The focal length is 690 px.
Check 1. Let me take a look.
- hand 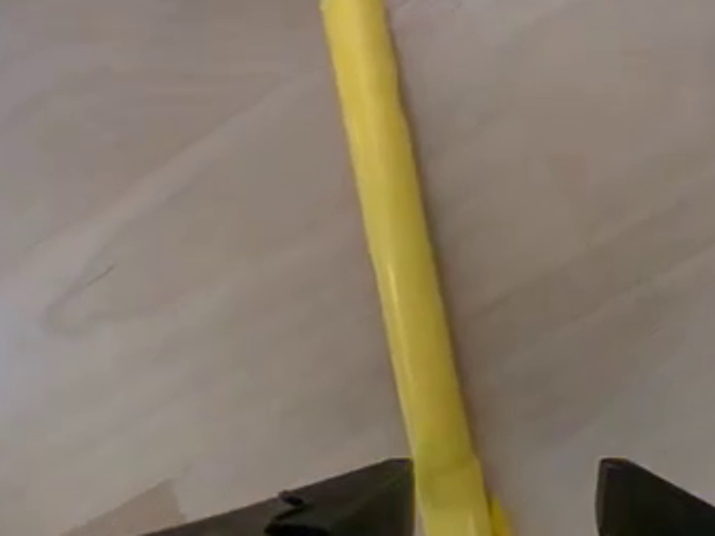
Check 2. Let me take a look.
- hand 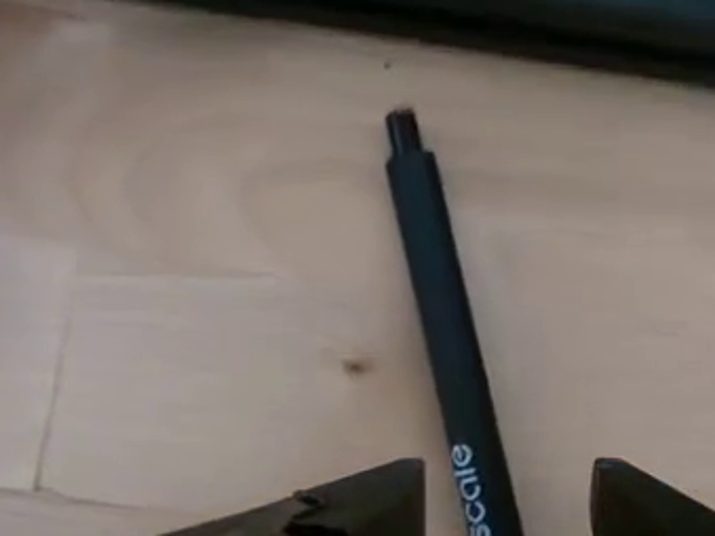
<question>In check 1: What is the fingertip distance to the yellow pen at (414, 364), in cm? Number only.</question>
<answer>2.3</answer>
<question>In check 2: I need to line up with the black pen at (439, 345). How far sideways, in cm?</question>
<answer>left by 0.7</answer>
